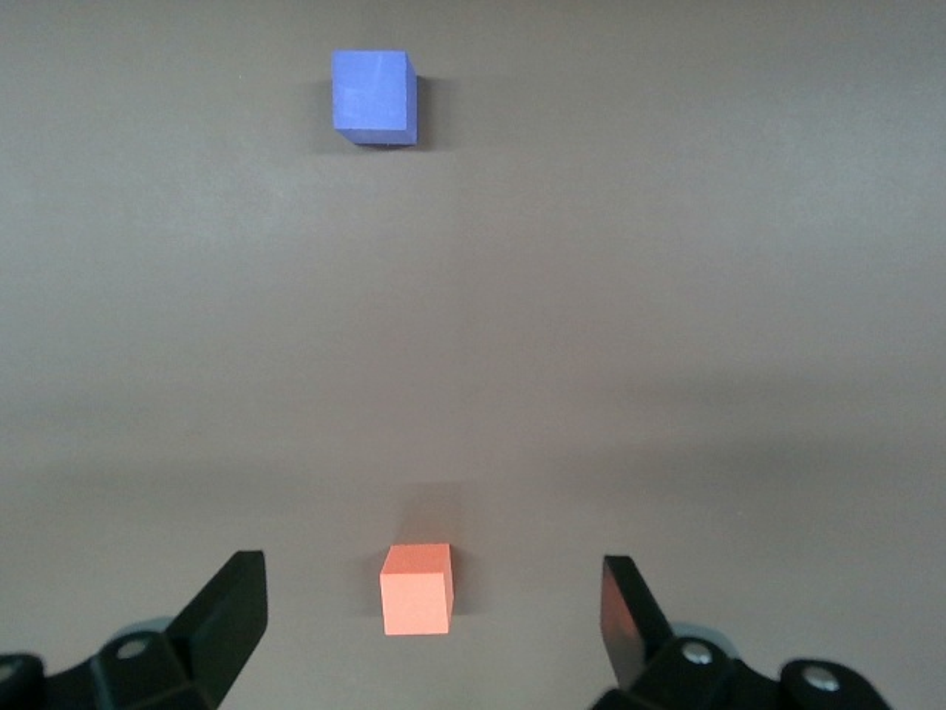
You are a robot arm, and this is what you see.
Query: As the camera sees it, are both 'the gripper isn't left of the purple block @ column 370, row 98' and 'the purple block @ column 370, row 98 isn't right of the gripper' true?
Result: yes
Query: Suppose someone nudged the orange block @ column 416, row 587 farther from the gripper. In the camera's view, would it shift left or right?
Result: left
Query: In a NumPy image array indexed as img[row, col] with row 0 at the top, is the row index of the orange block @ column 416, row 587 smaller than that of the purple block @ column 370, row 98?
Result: no
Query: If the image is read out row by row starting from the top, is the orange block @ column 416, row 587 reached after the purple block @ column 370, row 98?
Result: yes
